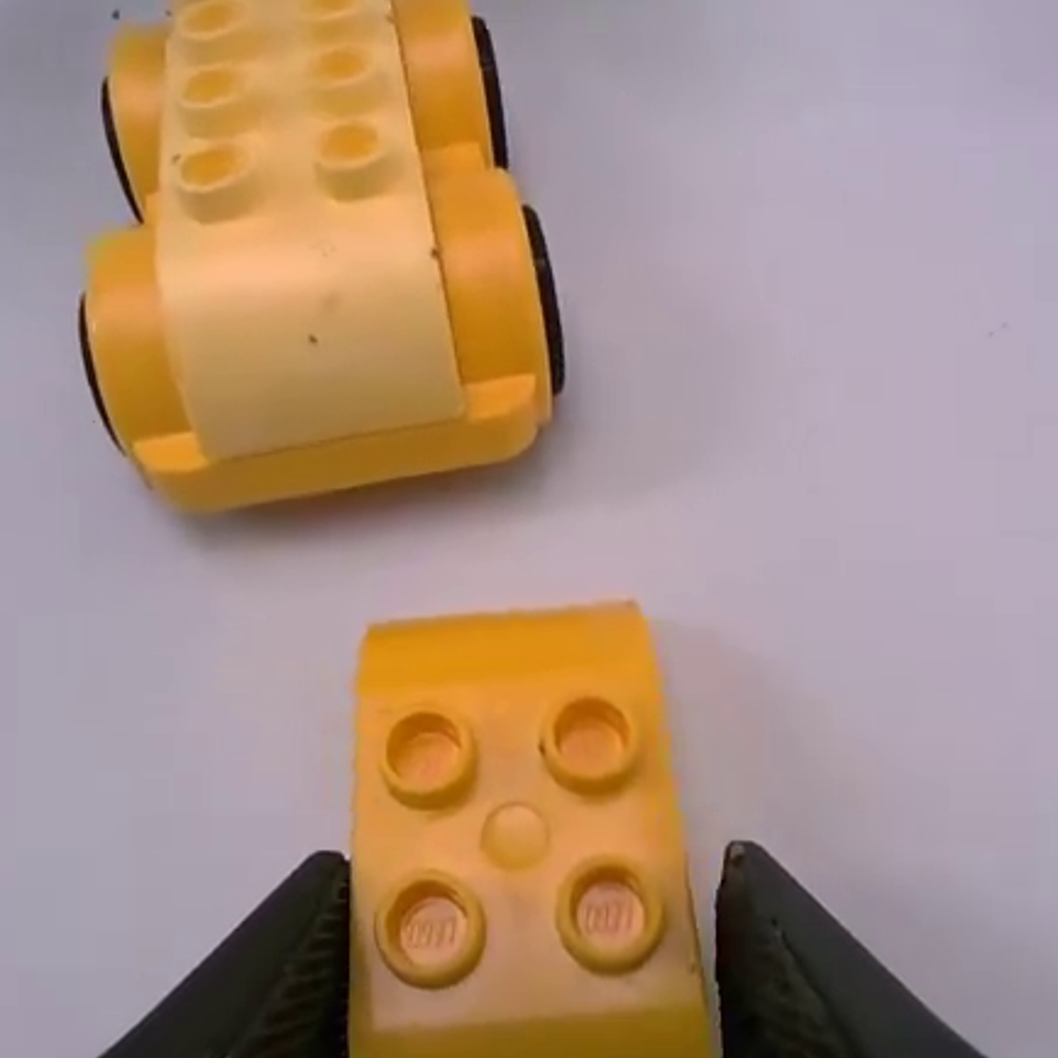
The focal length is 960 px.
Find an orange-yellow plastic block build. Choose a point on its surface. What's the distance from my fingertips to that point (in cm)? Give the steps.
Where the fingertips would meet: at (535, 900), depth ≈ 9.5 cm
Orange-yellow plastic block build: at (529, 988), depth ≈ 8.2 cm
Forward = object depth - fingertip depth = 8.2 - 9.5 = -1.3 cm
Right of the fingertips ≈ -0.1 cm
Down from the fingertips ≈ 0.3 cm
Total distance = √(forward² + right² + down²) = √((-1.3)² + (-0.1)² + 0.3²) = 1.3 cm
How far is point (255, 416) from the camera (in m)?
0.113
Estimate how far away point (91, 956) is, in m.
0.106
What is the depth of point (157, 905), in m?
0.109
